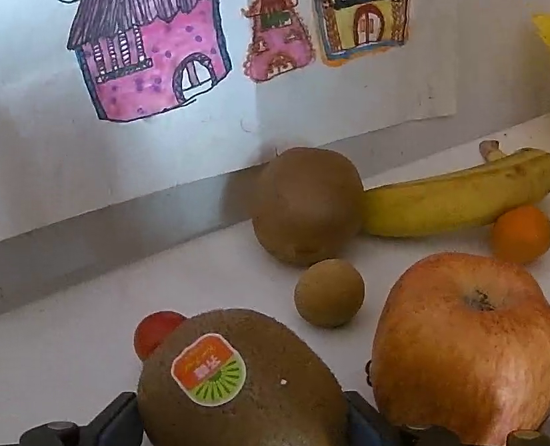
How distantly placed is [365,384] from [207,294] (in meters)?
0.090

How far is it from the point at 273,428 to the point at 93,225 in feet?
0.555

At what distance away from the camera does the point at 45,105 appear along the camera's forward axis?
0.684 ft

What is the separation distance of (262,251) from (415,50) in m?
0.185

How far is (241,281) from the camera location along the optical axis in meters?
0.239

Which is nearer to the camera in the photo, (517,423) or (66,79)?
(517,423)

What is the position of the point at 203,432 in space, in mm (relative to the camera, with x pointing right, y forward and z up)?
(-17, 110, -50)

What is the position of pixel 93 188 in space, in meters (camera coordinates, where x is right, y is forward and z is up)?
(-0.086, 0.228, 0.018)

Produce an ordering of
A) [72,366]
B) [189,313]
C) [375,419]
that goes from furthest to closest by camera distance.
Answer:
[189,313], [72,366], [375,419]

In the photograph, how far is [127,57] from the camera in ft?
0.733

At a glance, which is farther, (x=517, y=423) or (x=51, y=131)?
(x=51, y=131)

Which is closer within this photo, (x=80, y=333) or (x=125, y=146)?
(x=80, y=333)

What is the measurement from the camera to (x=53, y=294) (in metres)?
0.239

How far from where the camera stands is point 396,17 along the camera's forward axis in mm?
306

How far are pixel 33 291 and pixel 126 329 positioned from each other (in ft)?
0.211

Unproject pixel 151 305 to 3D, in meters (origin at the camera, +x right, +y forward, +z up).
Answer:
(-0.058, 0.227, -0.038)

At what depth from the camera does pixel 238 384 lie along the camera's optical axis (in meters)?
0.114

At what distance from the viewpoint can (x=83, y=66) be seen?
214 mm

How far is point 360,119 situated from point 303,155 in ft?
0.280

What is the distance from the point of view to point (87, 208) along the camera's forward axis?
0.745ft

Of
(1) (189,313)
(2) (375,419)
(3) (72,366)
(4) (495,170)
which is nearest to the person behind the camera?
(2) (375,419)

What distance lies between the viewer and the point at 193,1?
0.230 metres

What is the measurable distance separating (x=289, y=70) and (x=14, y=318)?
0.652 feet
